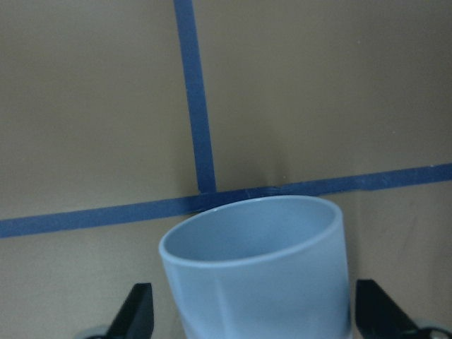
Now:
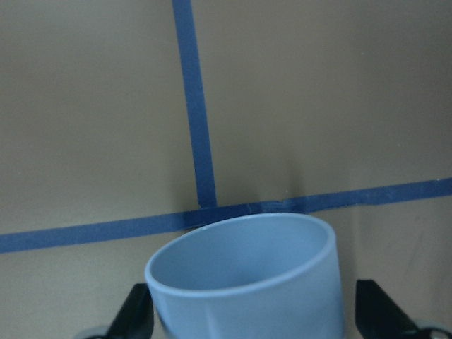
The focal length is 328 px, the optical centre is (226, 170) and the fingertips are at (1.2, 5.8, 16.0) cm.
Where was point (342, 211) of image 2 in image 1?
[337, 196]
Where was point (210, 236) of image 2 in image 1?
[220, 217]
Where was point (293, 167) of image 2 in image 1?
[290, 155]
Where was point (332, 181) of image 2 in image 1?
[328, 167]
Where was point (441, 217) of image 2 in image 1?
[434, 203]
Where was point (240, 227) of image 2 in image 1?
[249, 208]
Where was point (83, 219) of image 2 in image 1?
[86, 204]
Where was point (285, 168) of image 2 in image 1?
[283, 156]
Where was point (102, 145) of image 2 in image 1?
[103, 132]
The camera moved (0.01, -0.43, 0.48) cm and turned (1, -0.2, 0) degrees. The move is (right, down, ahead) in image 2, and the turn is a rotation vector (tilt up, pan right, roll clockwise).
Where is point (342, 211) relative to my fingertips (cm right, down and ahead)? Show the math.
Same point in image 1: (337, 196)
Lens distortion: small
With the camera's turn undone = (337, 196) rotated by (-1, 0.2, 0) degrees = (338, 202)
Disparity in y = 202 - 211 = -9 px, too small to triangulate
Depth ~ 18.3 cm
Right of the camera = (x - centre x) * depth / focal length = (342 - 226) * 18.3 / 328 = 6.5 cm
Down from the camera = (y - centre y) * depth / focal length = (211 - 170) * 18.3 / 328 = 2.3 cm
From the fingertips = (right, down, depth) - fingertips = (6.5, 2.3, 18.3) - (1.2, 5.8, 16.0) = (5.3, -3.5, 2.3) cm
Is that point where the fingertips would close? no
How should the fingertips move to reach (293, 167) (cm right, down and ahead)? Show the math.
Same point in image 1: (290, 155)
Lens distortion: small
With the camera's turn undone = (290, 155) rotated by (-1, 0.2, 0) degrees = (291, 161)
Disparity in y = 161 - 167 = -6 px, too small to triangulate
Depth ~ 18.1 cm
Right of the camera = (x - centre x) * depth / focal length = (293 - 226) * 18.1 / 328 = 3.7 cm
Down from the camera = (y - centre y) * depth / focal length = (167 - 170) * 18.1 / 328 = -0.2 cm
From the fingertips = (right, down, depth) - fingertips = (3.7, -0.2, 18.1) - (1.2, 5.8, 16.0) = (2.5, -6.0, 2.1) cm
Is that point where the fingertips would close? no
